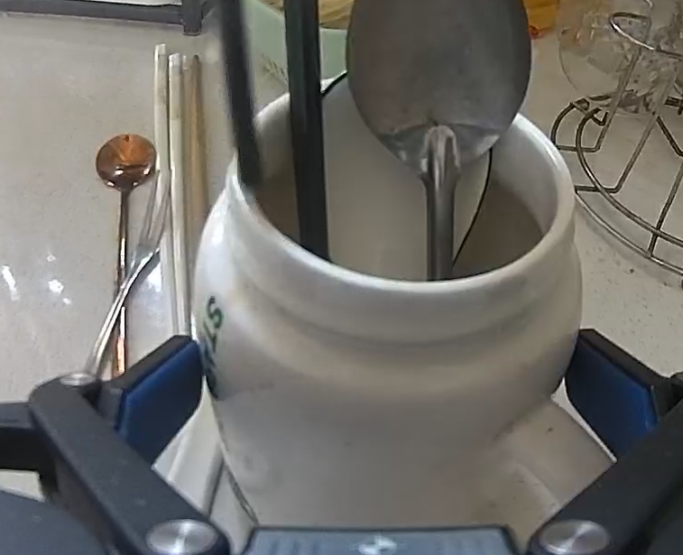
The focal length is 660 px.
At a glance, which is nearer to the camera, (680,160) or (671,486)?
(671,486)

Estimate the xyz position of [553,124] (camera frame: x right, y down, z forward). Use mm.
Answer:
(118, -84, 352)

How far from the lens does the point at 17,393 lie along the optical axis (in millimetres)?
227

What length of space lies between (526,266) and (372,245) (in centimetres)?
4.2

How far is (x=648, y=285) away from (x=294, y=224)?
215 mm

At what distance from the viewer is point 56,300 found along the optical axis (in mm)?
260

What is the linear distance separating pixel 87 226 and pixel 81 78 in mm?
136

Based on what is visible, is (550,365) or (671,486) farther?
(550,365)

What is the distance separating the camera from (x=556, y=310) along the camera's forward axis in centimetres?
10.7

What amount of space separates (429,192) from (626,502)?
0.241ft

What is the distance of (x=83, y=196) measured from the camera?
11.93 inches

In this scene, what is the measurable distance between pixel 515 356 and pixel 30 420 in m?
0.074

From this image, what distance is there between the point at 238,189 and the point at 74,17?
1.321 ft

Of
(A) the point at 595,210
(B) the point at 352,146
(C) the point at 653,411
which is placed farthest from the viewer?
(A) the point at 595,210

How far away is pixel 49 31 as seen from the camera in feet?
1.363

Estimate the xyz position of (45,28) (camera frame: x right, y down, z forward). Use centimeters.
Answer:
(-21.4, -17.0, 41.8)

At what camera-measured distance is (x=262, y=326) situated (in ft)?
0.345

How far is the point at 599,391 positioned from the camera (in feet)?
0.365

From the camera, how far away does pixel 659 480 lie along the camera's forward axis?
0.068 meters

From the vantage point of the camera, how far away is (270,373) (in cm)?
10.6

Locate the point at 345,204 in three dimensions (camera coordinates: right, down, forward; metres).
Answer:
(0.001, -0.014, 0.130)

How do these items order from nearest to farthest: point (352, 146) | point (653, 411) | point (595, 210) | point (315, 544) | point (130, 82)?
point (315, 544) < point (653, 411) < point (352, 146) < point (595, 210) < point (130, 82)

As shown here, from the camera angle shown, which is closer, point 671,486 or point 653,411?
point 671,486
